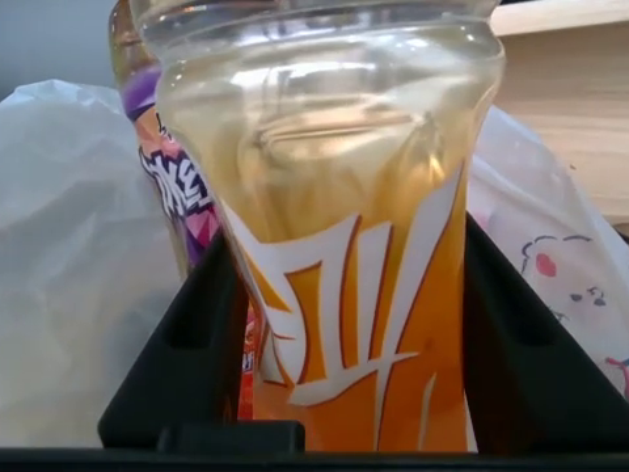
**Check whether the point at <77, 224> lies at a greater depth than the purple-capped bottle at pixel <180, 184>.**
Yes

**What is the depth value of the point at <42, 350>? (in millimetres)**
About 199mm

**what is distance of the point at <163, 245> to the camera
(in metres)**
About 0.233m

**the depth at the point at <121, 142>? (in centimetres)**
About 19.3cm

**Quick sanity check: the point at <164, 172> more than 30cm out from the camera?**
No

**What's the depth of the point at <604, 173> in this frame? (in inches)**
About 14.7in

